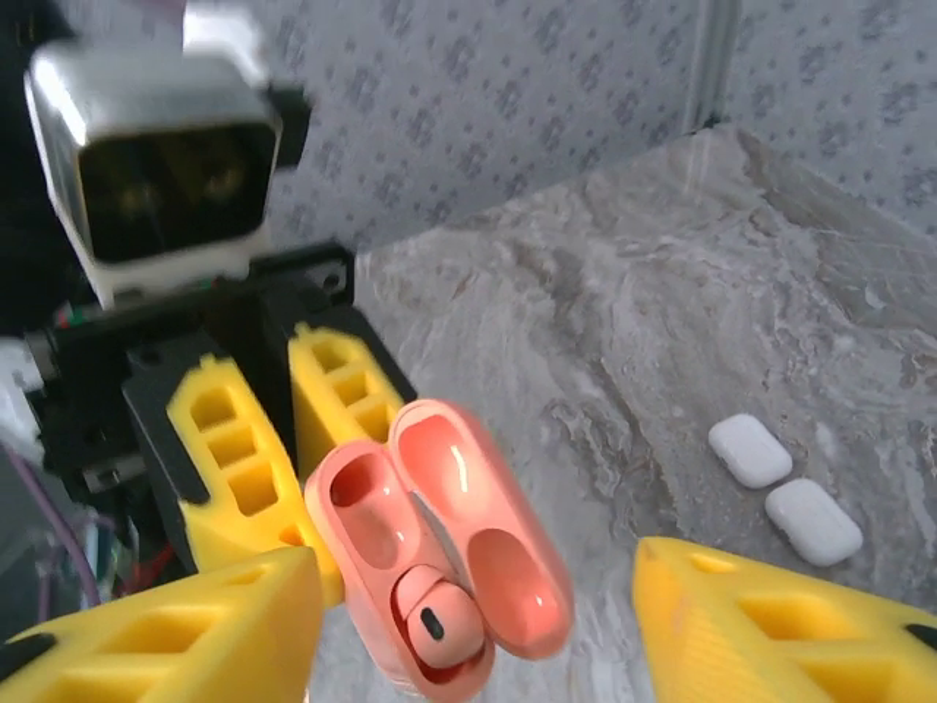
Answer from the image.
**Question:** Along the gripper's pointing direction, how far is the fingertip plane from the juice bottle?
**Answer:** juice bottle not found

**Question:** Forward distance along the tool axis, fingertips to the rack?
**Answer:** can't see any rack

